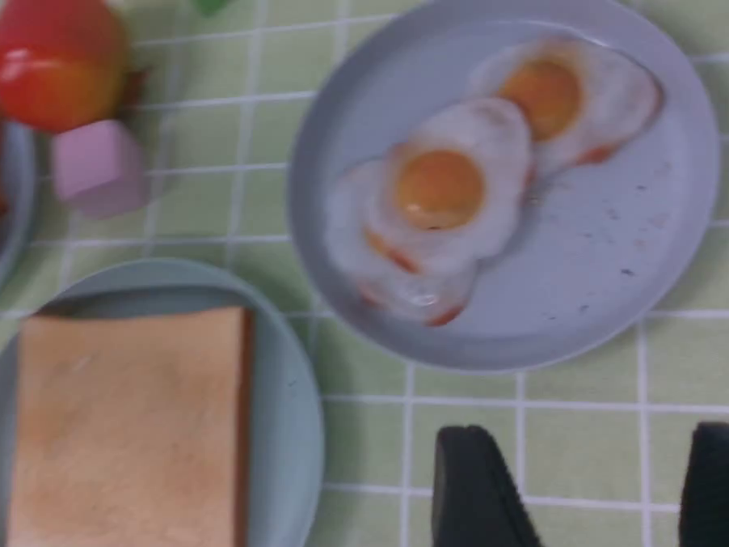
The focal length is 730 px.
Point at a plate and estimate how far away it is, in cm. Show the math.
Position in the image: (604, 245)
Edge pixels: (288, 186), (717, 186)
Apparent span = 717 - 288 = 429 px
Real span ≈ 18.6 cm
Distance = focal length * real span / apparent span = 730 * 18.6 / 429 = 31.7 cm
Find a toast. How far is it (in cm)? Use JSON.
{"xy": [133, 389], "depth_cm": 35.2}
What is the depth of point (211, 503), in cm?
32.8
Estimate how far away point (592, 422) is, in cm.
30.6
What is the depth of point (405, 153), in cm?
34.0
